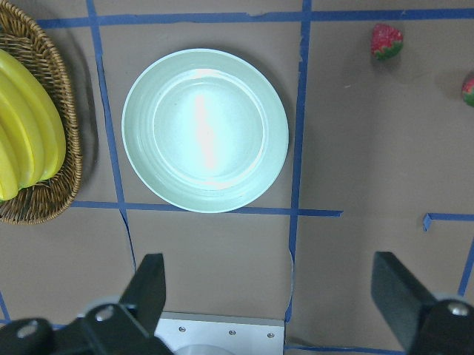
1. Checking alignment with the plate at (x=204, y=125): does the arm go left or right? Format: JSON
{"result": "left"}
2. Tell me whether the jaws would still fall short of the red strawberry at (x=387, y=38) once pushed 31 cm along their axis. Format: JSON
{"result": false}
3. Tell me if the red strawberry at (x=387, y=38) is further right than the fingers. Format: JSON
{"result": true}
4. How much approach distance remains between the fingertips and the plate at (x=204, y=125) (centimetres)? Format: JSON
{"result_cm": 27.1}
